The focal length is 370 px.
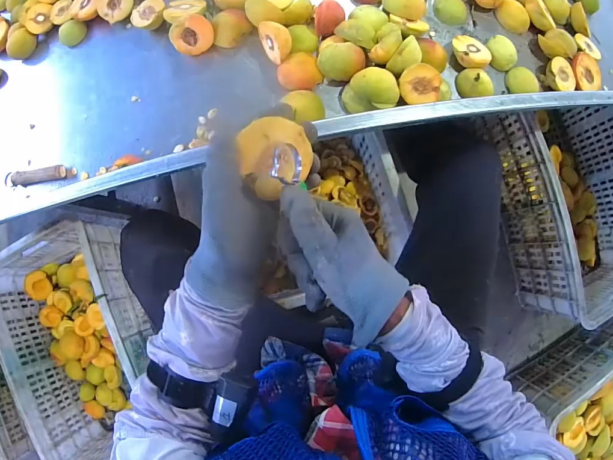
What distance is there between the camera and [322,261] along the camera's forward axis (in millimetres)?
276

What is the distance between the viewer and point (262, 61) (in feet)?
1.560

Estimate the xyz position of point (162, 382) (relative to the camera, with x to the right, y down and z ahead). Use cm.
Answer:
(-12.6, 13.8, 29.4)

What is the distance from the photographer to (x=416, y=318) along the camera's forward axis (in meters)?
0.279

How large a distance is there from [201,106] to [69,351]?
662 millimetres

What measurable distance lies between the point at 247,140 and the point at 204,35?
28.6cm

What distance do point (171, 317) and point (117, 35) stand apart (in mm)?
482

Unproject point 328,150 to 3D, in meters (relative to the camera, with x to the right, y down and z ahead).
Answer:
(0.047, -0.166, 0.765)

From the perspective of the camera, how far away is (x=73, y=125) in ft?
1.558

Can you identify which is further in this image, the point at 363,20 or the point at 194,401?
the point at 363,20

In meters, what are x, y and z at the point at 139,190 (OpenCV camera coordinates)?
(-0.431, -0.106, 0.888)

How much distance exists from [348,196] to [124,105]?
0.429m

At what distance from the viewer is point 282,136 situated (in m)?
0.278

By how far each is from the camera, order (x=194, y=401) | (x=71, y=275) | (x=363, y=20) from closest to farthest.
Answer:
(x=194, y=401) → (x=363, y=20) → (x=71, y=275)

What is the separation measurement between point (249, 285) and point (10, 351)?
69.9 centimetres

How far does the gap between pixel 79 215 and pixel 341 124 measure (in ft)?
2.609

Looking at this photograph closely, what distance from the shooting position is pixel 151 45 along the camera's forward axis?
1.589 feet

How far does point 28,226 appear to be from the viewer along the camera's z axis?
2.823 ft

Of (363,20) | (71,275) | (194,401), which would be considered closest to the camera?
(194,401)

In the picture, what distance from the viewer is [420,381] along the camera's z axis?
0.290 meters

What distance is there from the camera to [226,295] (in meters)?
0.291

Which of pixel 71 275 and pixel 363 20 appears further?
pixel 71 275
